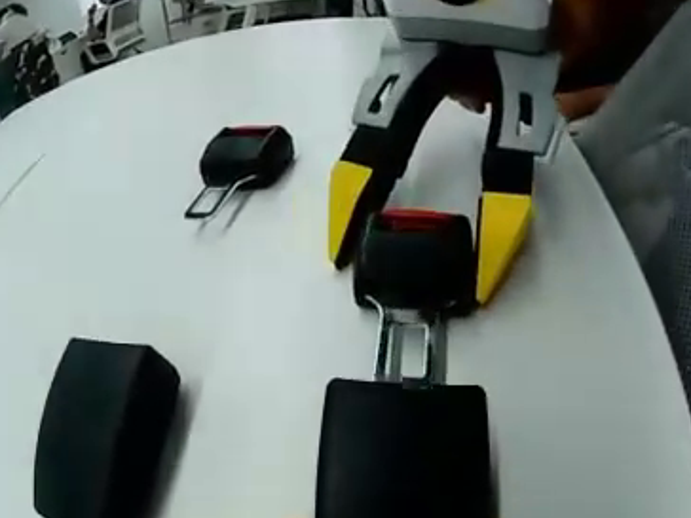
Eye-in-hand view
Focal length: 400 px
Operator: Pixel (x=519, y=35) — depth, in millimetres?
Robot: Approximately 157 millimetres.
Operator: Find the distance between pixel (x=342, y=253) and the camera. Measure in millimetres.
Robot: Depth: 189 millimetres.
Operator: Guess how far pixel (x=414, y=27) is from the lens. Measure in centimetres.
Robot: Somewhere near 18.0 centimetres.
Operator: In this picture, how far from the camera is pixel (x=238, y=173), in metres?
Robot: The depth is 0.236 metres.
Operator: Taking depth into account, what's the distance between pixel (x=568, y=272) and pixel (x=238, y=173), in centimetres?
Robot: The distance is about 19.3 centimetres.
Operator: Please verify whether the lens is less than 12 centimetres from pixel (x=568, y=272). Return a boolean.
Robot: false
